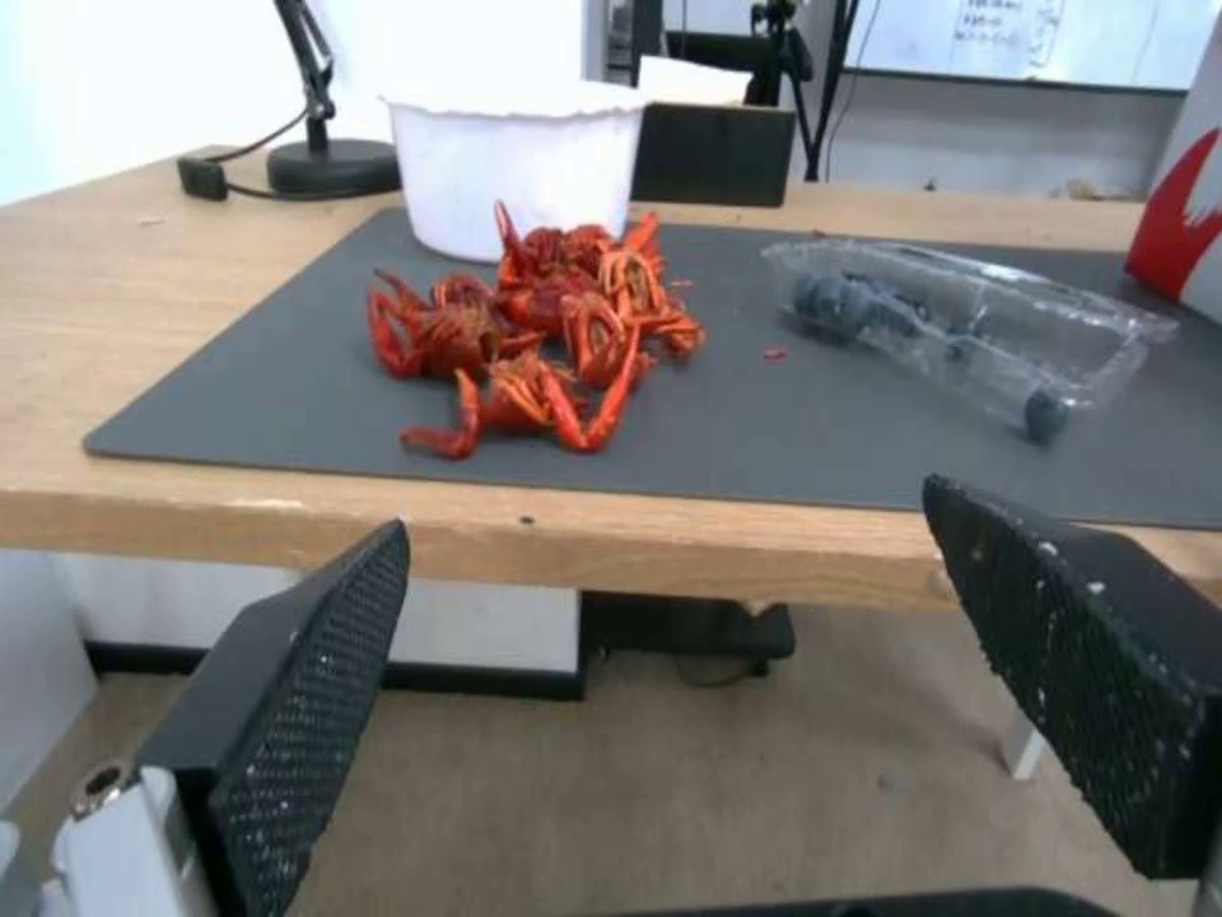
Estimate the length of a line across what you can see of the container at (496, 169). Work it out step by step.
Actual span ≈ 18.7 cm
Opposite edges: (401, 173), (634, 165)
Apparent span = √((634 − 401)² + (173 − 165)²) = 233 px
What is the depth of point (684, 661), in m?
1.284
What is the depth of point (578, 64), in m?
0.768
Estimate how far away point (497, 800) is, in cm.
105.2
